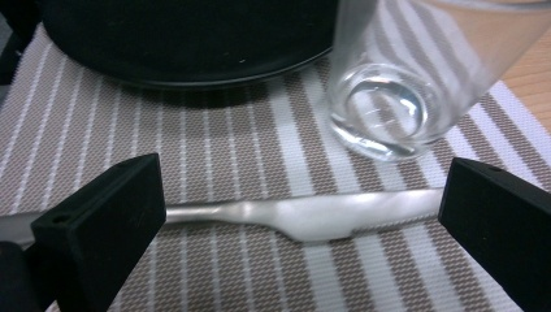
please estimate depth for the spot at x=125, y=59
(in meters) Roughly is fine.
0.16 meters
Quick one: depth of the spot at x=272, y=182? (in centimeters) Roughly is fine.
14 centimeters
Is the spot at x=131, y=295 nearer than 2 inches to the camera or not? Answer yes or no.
No
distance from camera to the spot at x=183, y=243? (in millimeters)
122 millimeters
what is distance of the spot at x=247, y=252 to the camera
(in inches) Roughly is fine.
5 inches
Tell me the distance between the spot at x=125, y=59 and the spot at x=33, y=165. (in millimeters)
73 millimeters
